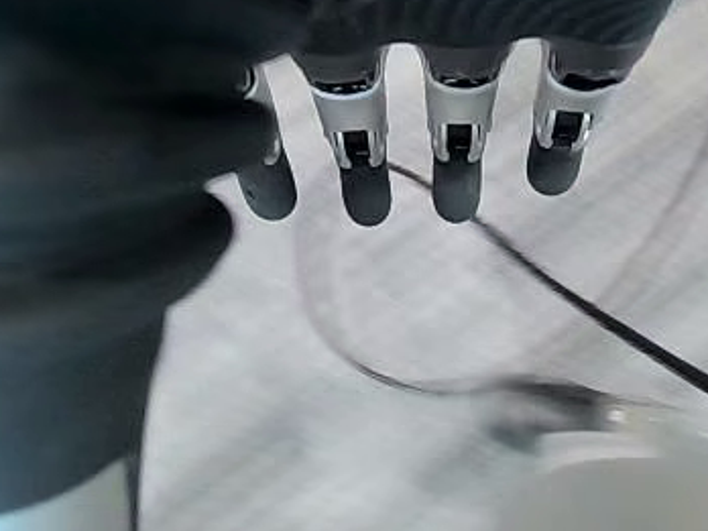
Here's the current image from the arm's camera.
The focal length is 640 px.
Query: Please estimate how far the spot at <426, 340> lies from the spot at <121, 487>. Use cm. Digits only.
Result: 55.9
Query: Please estimate how far the spot at <505, 367> lies from the spot at <527, 342>. Use cm. Digits only.
Result: 3.3
Query: Please estimate how far the spot at <218, 125> lies from the spot at <31, 424>. Use cm. Digits only.
Result: 3.3
Query: Would you say the spot at <121, 487> lies more than 6 cm from where the camera is? True or false?
Result: true
Query: the spot at <11, 125> or the spot at <505, 367> nearer to camera
Result: spot at <11, 125>
Query: i need the depth for the spot at <31, 424>
Use cm. Digits only.
Result: 6.5
